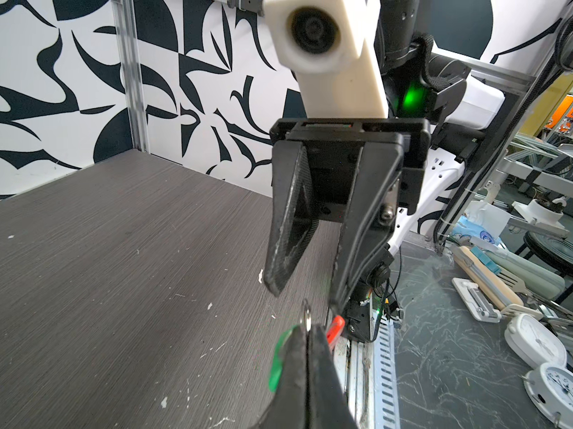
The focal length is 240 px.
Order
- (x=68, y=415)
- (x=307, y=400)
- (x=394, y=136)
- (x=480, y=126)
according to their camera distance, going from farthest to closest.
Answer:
(x=480, y=126) > (x=68, y=415) > (x=394, y=136) > (x=307, y=400)

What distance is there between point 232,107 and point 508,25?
68.4cm

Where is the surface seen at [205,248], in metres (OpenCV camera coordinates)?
(-0.175, 0.069, 0.549)

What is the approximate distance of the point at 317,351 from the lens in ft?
0.256

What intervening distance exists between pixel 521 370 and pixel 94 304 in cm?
77.7

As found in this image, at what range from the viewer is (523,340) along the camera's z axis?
1.469ft

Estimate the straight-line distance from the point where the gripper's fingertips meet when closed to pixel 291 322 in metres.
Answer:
0.378

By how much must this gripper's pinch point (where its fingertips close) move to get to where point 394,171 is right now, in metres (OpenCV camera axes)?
(0.047, -0.068, 0.020)

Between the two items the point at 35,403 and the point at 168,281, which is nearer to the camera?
the point at 35,403

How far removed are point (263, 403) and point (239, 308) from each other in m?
0.146

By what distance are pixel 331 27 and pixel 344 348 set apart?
45.3 cm

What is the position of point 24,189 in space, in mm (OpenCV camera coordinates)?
(-600, -56, 605)

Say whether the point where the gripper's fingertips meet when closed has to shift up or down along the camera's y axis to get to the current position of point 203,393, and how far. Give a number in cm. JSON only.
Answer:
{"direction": "down", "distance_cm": 18.1}

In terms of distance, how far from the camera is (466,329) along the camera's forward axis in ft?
1.607

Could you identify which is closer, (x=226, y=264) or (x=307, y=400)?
(x=307, y=400)

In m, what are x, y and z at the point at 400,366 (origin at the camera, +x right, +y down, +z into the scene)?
(0.200, 0.247, 0.412)

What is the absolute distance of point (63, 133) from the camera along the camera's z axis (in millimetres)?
653

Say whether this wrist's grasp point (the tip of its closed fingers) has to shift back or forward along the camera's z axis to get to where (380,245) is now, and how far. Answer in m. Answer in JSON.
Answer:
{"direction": "forward", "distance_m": 0.046}

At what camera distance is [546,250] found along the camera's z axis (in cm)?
109.4

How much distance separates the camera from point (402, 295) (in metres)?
0.536

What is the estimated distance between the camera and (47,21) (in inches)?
21.79

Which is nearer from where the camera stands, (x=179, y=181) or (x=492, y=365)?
(x=492, y=365)

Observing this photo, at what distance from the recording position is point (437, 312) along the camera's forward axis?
513mm

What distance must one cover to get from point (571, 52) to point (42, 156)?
3.611 ft

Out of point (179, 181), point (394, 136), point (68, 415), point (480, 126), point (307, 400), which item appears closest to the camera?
point (307, 400)

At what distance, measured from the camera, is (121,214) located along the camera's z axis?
585 millimetres

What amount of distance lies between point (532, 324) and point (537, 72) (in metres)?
0.506
